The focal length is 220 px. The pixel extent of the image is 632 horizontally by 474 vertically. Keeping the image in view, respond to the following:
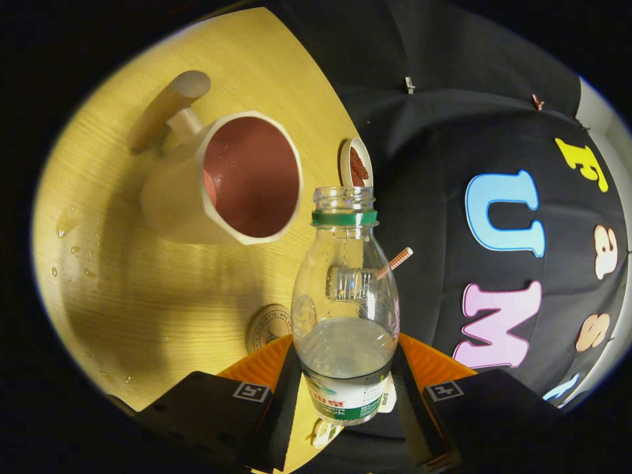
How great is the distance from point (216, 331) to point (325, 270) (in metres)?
0.164

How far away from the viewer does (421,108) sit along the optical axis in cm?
69.3

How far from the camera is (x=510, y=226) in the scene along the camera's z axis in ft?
1.560

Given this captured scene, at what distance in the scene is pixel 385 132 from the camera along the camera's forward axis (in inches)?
30.53

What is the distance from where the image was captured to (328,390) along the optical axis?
8.6cm

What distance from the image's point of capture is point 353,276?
0.284 feet

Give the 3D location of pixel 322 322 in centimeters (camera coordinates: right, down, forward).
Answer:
(0.2, 4.3, 8.7)

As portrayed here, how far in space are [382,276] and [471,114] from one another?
1030 millimetres

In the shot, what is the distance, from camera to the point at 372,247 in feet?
0.297

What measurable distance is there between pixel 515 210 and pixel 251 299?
0.781 meters

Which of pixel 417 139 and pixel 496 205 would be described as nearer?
pixel 496 205

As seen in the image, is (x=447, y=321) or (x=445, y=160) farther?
(x=445, y=160)

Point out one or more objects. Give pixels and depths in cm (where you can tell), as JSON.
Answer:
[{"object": "wooden table", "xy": [145, 289]}, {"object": "small round dish", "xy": [355, 163], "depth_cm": 55.3}, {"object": "round flat coaster", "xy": [268, 328], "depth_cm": 23.8}, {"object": "beige cup", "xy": [231, 180]}, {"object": "clear plastic bottle", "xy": [345, 295]}, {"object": "striped straw", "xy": [401, 258]}]

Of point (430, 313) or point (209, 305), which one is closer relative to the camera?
point (209, 305)

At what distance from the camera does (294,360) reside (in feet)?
0.322

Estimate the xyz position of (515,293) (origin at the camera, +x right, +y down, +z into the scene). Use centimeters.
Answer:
(59.6, 19.4, 42.3)

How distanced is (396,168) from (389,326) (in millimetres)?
752

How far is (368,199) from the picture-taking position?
8.8 centimetres
